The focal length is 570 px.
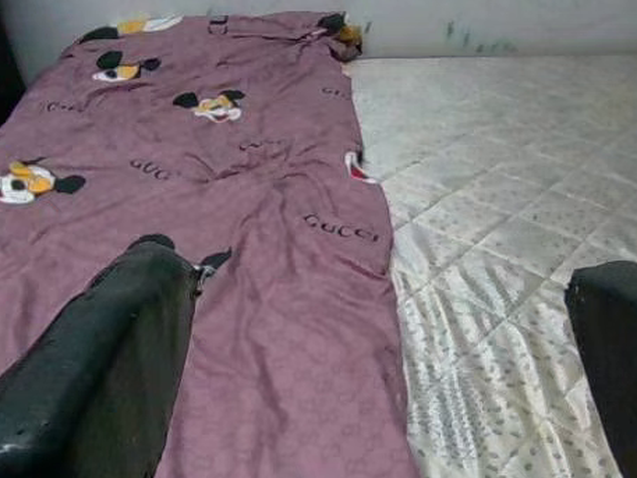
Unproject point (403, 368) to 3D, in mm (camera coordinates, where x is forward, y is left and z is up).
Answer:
(557, -84, -128)

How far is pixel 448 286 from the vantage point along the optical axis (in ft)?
2.143

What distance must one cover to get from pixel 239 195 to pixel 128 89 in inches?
17.22

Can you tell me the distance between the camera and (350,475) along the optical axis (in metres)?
0.434

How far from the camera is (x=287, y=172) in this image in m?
0.843

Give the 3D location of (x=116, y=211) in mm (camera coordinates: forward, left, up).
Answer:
(783, 273, 37)

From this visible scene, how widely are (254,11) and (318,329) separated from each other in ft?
3.072

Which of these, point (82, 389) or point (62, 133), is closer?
point (82, 389)

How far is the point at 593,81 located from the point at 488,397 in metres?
0.900

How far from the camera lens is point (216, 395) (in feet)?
1.675

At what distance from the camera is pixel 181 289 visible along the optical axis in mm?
95

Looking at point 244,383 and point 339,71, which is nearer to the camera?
point 244,383

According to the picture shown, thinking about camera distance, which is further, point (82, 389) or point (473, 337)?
point (473, 337)

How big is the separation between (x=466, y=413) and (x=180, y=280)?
47.0 cm

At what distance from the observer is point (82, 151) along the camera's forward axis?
917 mm

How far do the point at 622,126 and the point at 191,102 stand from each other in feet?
2.523

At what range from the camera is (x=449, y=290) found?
0.649 meters

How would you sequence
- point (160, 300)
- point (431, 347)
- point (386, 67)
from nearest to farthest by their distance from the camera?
point (160, 300) → point (431, 347) → point (386, 67)

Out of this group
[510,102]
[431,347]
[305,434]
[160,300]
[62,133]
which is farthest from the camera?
[510,102]

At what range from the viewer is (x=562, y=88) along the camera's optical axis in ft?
3.748

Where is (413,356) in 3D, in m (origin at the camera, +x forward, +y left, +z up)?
(0.570, -0.096, -0.118)

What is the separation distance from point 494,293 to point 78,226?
532mm

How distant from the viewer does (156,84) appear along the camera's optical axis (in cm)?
109.9
